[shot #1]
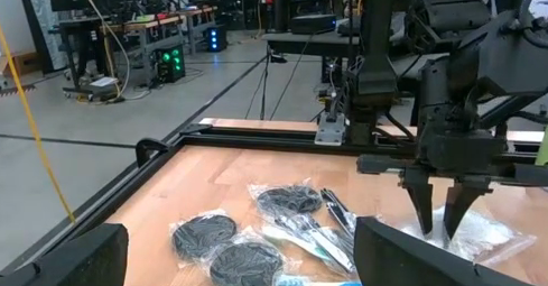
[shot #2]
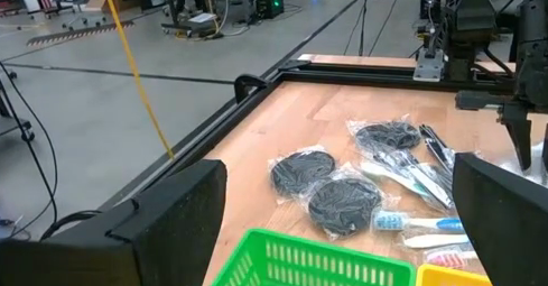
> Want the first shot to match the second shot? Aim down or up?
Down.
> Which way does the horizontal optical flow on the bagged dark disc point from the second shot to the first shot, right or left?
Left.
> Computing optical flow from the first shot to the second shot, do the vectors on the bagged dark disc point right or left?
Right.
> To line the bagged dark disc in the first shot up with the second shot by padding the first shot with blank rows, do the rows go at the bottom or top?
Bottom.
